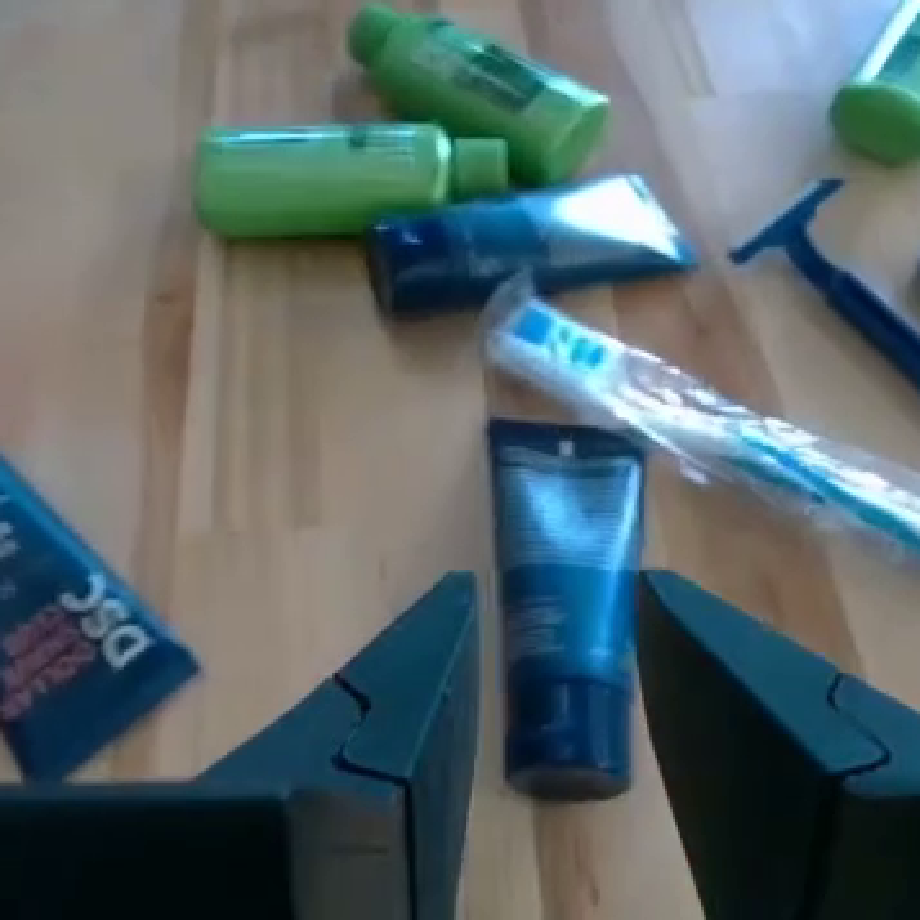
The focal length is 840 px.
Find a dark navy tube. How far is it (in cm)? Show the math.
Position in the image: (568, 470)
Opposite edges: (566, 426), (566, 800)
Span in pixels = 800 - 426 = 374 px
True span: about 10.0 cm
Distance = focal length * true span / span in pixels = 840 * 10.0 / 374 = 22.5 cm
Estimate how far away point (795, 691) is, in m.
0.071
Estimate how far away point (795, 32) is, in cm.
33.1
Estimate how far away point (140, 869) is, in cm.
3.4
